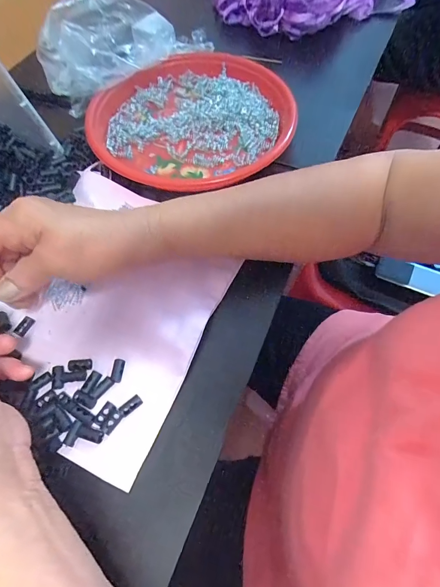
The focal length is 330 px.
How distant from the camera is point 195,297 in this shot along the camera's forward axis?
298mm

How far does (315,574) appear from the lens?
0.23 metres

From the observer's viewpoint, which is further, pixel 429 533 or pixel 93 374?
pixel 93 374

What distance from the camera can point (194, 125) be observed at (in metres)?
0.40

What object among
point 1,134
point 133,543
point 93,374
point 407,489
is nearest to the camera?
point 407,489

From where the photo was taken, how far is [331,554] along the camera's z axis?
0.705 feet

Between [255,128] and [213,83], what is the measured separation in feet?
0.32

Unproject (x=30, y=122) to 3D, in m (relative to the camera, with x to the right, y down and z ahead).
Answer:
(-0.200, -0.180, 0.351)

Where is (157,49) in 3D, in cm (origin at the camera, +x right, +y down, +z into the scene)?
(-8.2, -32.0, 43.6)

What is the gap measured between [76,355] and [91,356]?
0.044 feet

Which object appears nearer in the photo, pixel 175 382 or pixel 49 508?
pixel 49 508

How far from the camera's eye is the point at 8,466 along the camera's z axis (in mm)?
189

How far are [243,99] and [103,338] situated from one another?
0.33 meters

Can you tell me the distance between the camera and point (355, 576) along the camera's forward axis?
7.41 inches

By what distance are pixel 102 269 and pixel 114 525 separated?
18.0cm

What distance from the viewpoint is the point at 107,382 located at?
10.63 inches

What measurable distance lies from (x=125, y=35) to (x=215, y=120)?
0.20m

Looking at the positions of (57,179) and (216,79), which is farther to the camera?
(216,79)

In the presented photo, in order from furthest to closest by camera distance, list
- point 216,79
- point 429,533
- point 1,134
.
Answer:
point 216,79 → point 1,134 → point 429,533

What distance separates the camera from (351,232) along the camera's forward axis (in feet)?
0.97

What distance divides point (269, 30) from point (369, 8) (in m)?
0.16

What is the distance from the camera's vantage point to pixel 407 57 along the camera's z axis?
858mm

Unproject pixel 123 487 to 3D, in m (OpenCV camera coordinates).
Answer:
(-0.070, 0.141, 0.241)
